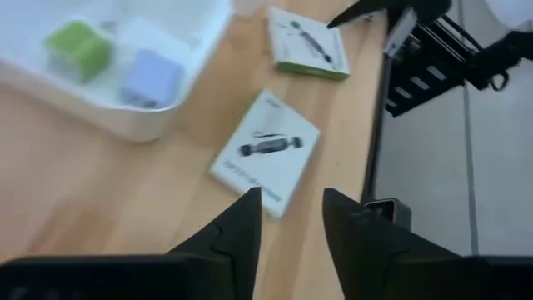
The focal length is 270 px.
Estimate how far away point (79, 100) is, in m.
0.18
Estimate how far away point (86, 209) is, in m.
0.21
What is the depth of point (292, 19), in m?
0.36
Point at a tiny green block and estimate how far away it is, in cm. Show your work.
Location: (77, 48)
Endpoints: (66, 63), (97, 31)
Span in the image = sqrt((97 - 66)^2 + (63 - 31)^2) = 45 px
True span ≈ 3.5 cm
Depth = focal length * true span / span in the image = 270 * 3.5 / 45 = 21.0 cm
